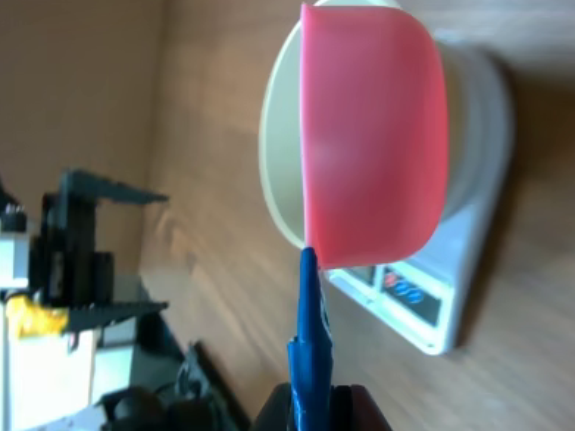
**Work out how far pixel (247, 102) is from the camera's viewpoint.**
~642mm

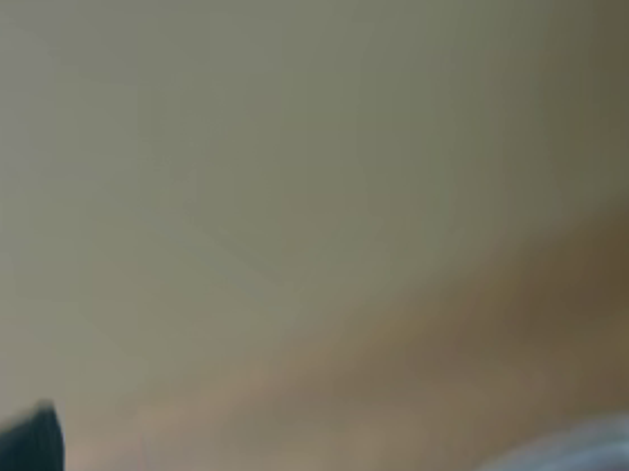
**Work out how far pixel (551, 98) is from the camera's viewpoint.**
~664mm

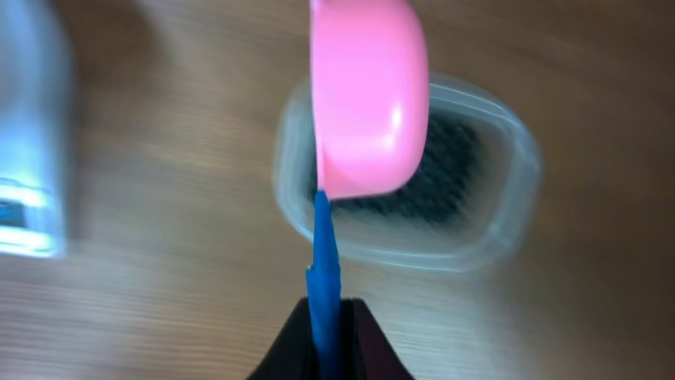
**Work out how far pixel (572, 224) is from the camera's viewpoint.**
~325mm

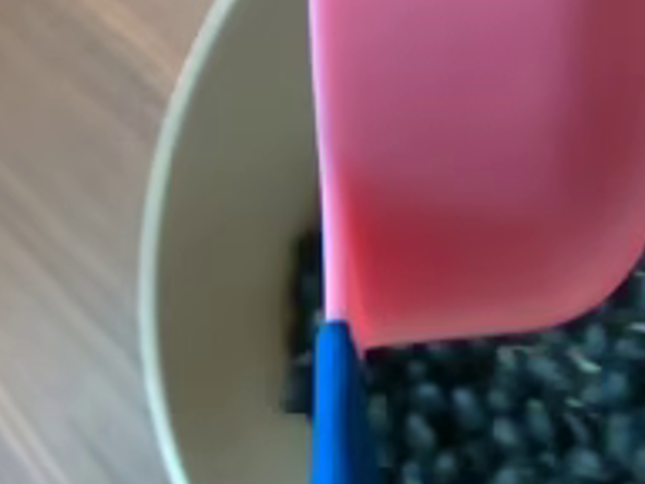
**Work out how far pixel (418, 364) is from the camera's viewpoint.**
~233mm

